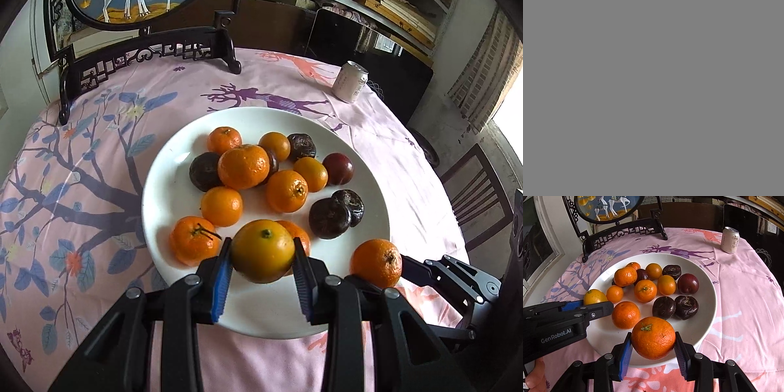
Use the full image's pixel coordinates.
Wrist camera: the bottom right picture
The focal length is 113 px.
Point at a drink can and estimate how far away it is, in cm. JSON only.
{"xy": [730, 240], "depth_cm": 25.8}
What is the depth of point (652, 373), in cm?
14.2
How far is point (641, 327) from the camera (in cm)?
10.2
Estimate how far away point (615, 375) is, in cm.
6.2
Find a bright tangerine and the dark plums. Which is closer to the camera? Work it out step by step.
Bright tangerine: pixel (653, 337), depth: about 9.4 cm
Dark plums: pixel (675, 307), depth: about 16.1 cm
Compare the depths: 9.4 < 16.1
Closer: bright tangerine
